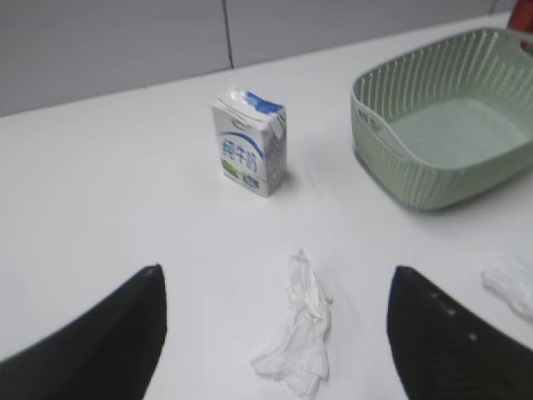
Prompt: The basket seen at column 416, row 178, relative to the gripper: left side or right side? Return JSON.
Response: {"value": "right"}

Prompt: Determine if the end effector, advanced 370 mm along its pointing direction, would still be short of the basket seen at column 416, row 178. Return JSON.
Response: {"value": false}

